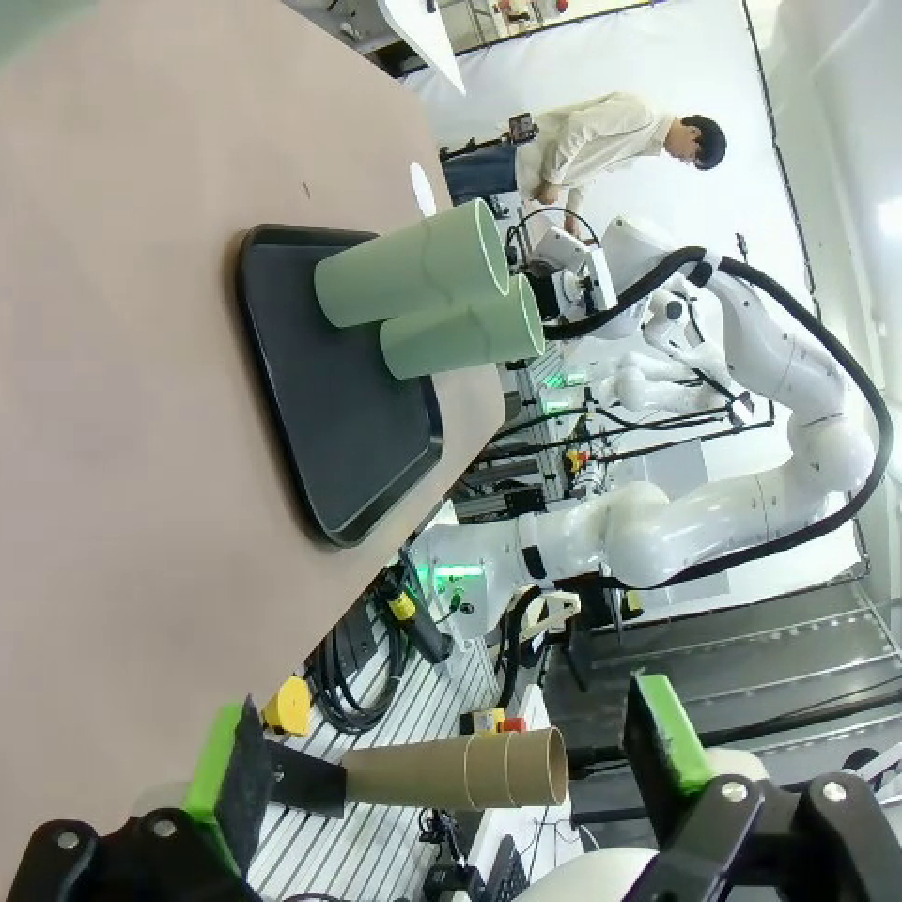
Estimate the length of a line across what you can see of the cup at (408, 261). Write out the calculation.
Actual size: about 7.0 cm
Edge pixels: (402, 230), (418, 311)
Apparent size = sqrt((418 - 402)^2 + (311 - 230)^2) = 83 px
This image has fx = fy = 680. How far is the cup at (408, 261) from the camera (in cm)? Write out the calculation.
Distance from the camera = focal length * actual size / apparent size = 680 * 7.0 / 83 = 57.3 cm
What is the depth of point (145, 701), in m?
0.301
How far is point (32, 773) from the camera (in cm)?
22.4
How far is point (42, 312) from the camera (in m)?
0.282
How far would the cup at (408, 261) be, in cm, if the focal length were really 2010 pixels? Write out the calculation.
Distance from the camera = focal length * actual size / apparent size = 2010 * 7.0 / 83 = 169.5 cm
